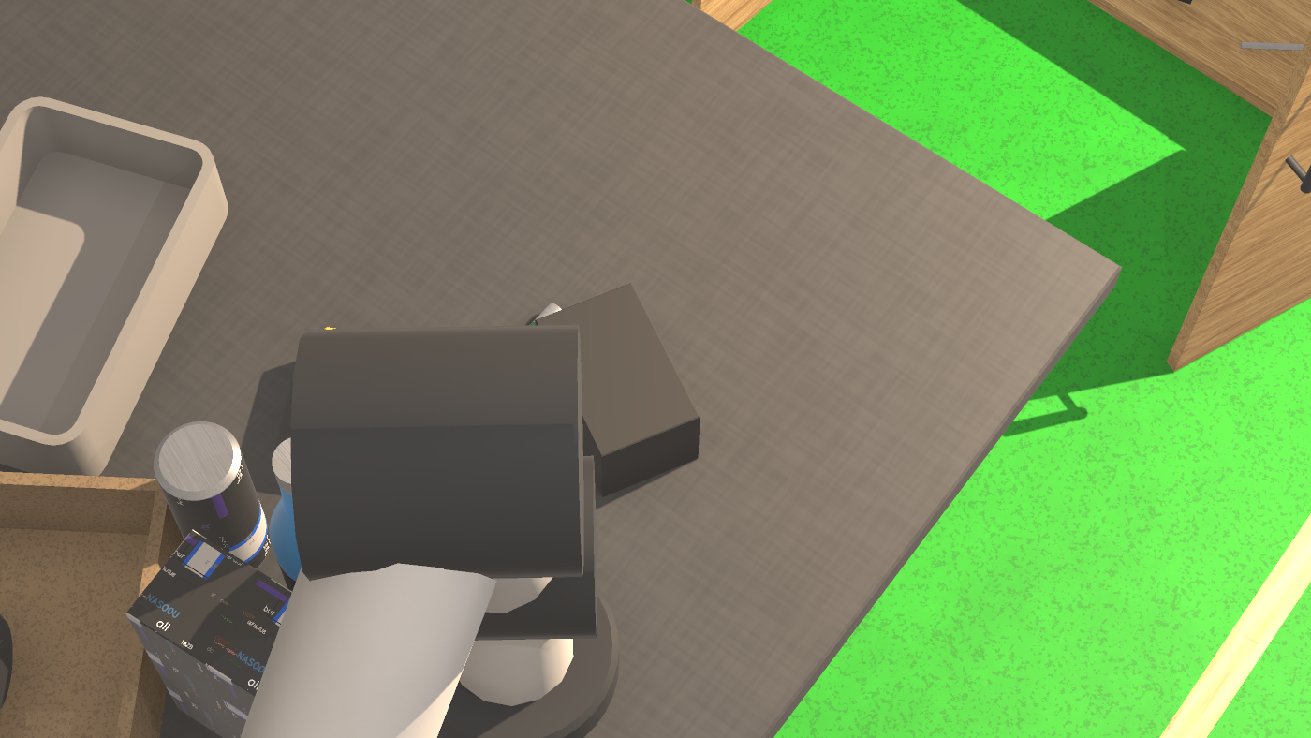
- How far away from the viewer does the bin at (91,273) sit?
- 5.2 ft or so.
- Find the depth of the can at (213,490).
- 4.5 ft from the camera.
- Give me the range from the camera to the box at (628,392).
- It's about 4.9 ft away.
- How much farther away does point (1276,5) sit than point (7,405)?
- Just about 3.6 ft.
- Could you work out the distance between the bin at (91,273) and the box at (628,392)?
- Best guess: 1.3 ft.
